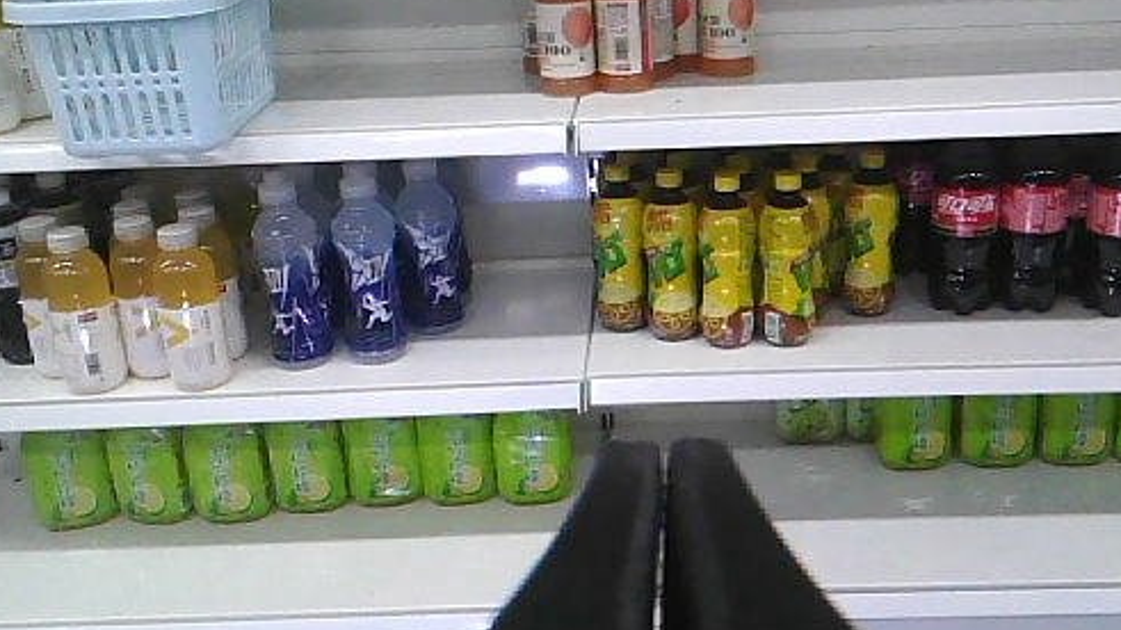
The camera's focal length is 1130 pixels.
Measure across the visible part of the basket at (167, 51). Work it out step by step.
Physical size ≈ 24.5 cm
Edge pixels: (34, 54), (271, 49)
Size in pixels = √((271 - 34)² + (54 - 49)²) = 237 px
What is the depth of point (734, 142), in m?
1.168
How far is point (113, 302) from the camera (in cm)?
126.7
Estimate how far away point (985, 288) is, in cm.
137.3
